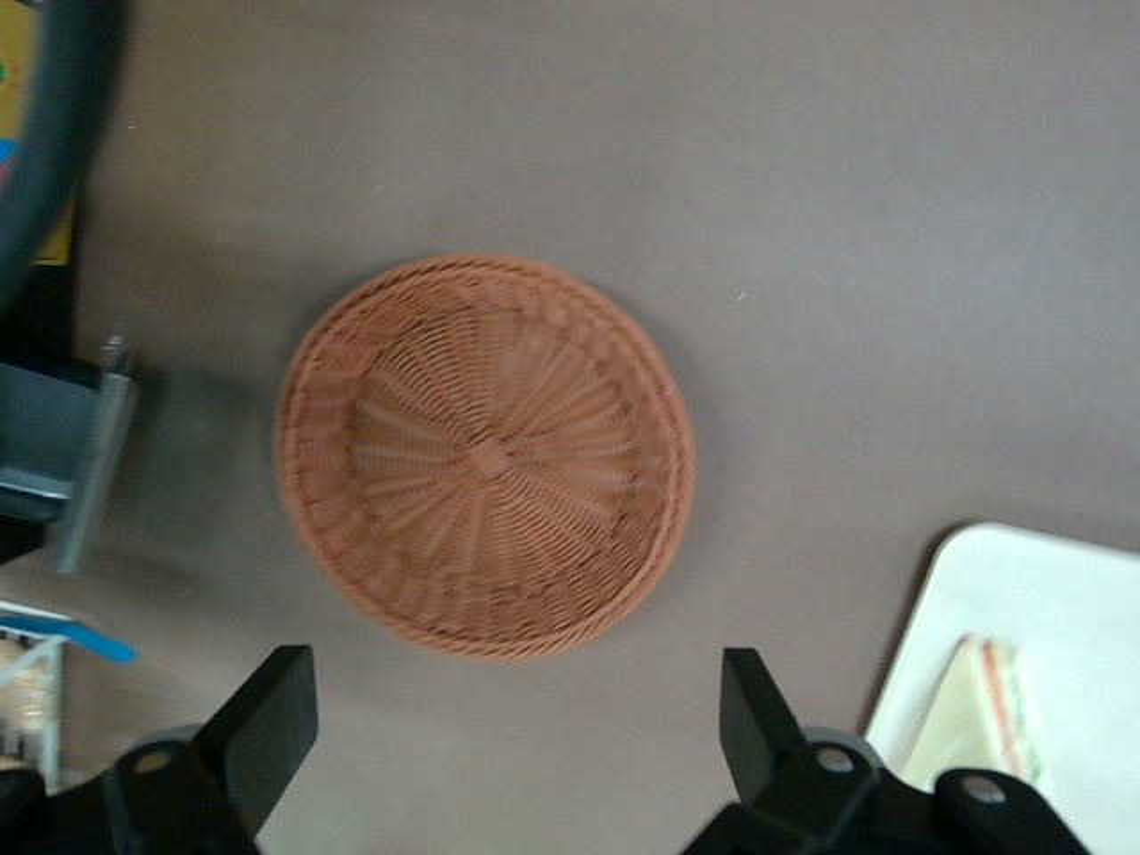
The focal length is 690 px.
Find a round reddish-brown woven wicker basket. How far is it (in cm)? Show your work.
Location: (485, 437)
Edges: (276, 440), (693, 472)
Apparent span = sqrt((693 - 276)^2 + (472 - 440)^2) = 418 px
Physical span: about 29.1 cm
Distance from the camera = focal length * physical span / apparent span = 690 * 29.1 / 418 = 48.0 cm
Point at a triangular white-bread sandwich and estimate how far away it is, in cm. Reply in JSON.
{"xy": [984, 720], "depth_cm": 54.3}
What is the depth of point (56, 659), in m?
0.594
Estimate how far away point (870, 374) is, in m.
0.490
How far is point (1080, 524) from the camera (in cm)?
50.4
